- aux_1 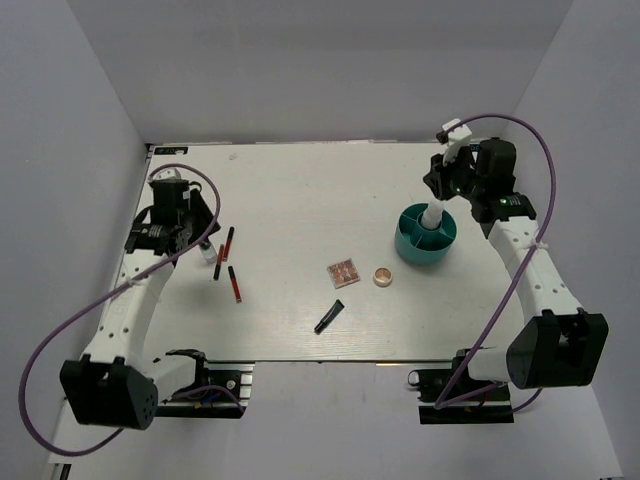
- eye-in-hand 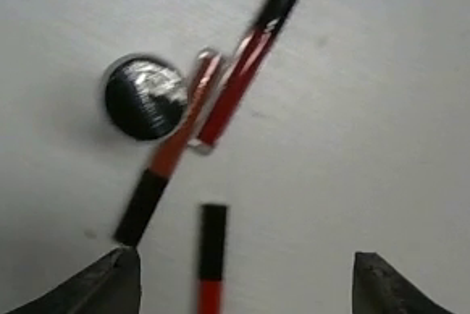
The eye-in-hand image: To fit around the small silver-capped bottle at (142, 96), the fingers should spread 30 mm.
